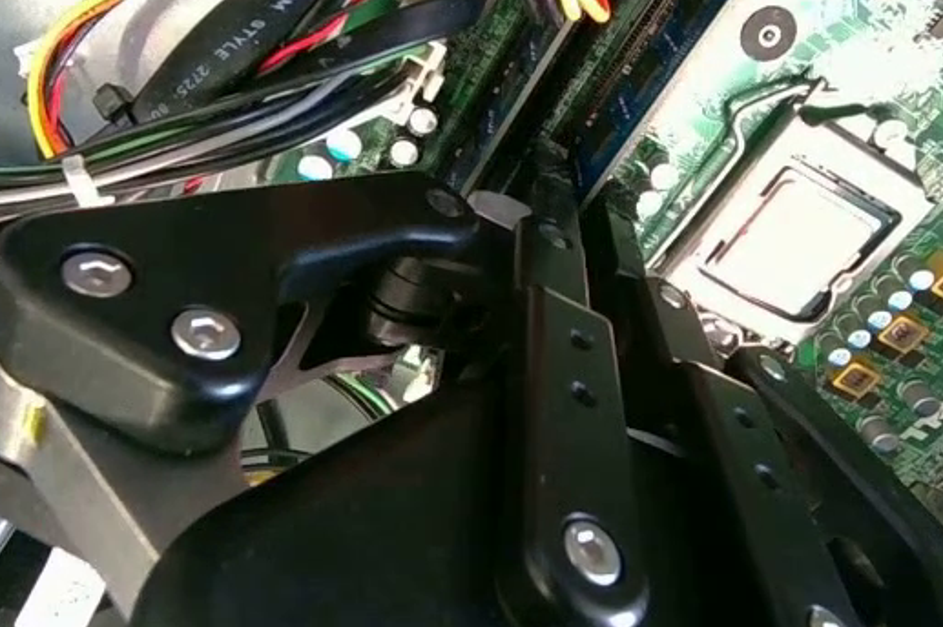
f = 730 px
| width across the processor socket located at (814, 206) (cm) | 5.4 |
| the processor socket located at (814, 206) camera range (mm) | 172 |
